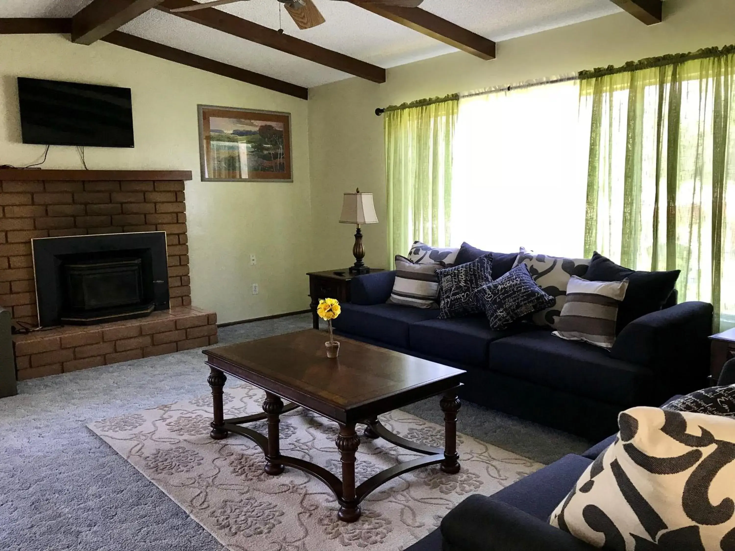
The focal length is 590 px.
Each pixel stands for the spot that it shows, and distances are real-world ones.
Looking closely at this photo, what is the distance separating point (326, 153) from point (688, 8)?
352 cm

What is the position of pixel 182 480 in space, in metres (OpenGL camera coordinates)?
(-0.83, -0.92, -2.62)

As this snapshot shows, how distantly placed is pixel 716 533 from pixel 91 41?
16.6ft

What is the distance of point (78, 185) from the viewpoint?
473 centimetres

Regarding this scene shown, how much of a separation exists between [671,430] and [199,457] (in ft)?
7.63

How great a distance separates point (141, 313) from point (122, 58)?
215 cm

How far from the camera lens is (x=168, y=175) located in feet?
16.7

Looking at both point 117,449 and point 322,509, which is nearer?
point 322,509

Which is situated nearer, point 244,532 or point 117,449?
point 244,532

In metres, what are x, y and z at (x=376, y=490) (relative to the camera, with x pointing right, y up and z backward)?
(0.04, -0.93, -2.54)

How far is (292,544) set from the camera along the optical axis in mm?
2154

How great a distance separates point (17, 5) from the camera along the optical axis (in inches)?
161

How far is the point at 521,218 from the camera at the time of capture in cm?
436

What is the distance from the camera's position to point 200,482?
8.56 ft

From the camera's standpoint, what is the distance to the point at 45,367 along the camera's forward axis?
4.22 metres

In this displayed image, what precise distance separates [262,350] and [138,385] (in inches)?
57.8

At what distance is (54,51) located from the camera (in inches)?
181

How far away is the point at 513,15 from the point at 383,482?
3060 millimetres

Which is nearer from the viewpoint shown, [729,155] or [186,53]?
[729,155]

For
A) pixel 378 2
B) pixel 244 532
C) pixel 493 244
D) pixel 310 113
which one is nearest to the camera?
pixel 244 532

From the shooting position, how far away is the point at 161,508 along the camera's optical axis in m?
2.39

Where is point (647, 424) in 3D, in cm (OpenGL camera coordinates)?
(53, -28, -112)

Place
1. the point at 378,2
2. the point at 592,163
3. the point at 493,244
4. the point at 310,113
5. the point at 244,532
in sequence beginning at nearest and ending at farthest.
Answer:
the point at 244,532
the point at 378,2
the point at 592,163
the point at 493,244
the point at 310,113
